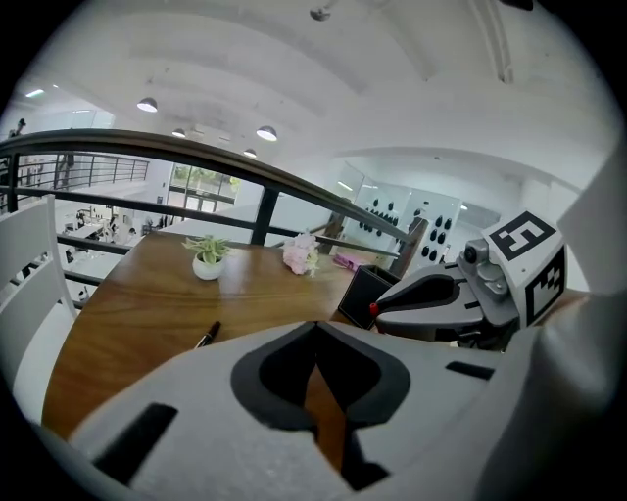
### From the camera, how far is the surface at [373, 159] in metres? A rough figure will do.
roughly 3.5 m

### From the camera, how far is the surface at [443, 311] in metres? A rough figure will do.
roughly 0.1 m

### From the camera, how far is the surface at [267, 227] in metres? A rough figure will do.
roughly 0.6 m

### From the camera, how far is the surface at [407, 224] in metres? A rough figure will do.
roughly 3.3 m

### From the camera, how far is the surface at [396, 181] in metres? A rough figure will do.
roughly 3.5 m

